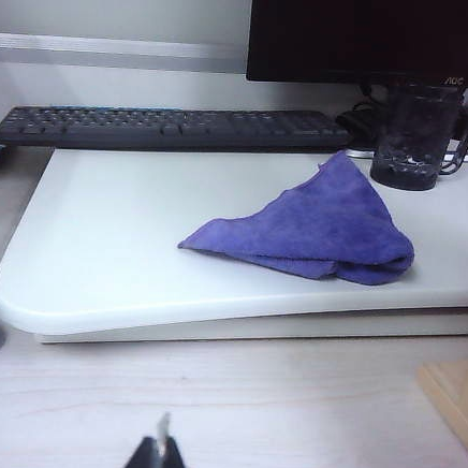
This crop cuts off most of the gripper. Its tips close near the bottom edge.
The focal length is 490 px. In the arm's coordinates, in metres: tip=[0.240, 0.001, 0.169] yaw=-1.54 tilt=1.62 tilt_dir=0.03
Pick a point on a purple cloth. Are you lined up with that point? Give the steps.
Purple cloth: at (311, 230)
Going straight down, the gripper lands: below the image
Error right in the image ≈ 0.091 m
Error up in the image ≈ 0.273 m
Image right, in the arm's axes = (cos(yaw), sin(yaw)) = (cos(-1.54), sin(-1.54)) = (0.031, -1.000)
Image up, in the arm's axes = (-sin(yaw), cos(yaw)) = (1.000, 0.031)
Move = error right × image right + error up × image up = 0.091 × (0.031, -1.000) + 0.273 × (1.000, 0.031) = (0.276, -0.083) m
Target = tip + move = (0.240, 0.001) + (0.276, -0.083) = (0.516, -0.082) m
Length of the move = √(0.276² + (-0.083)²) = 0.288 m
Lined up (within 0.02 m)? 0.288 ≥ 0.02, so no
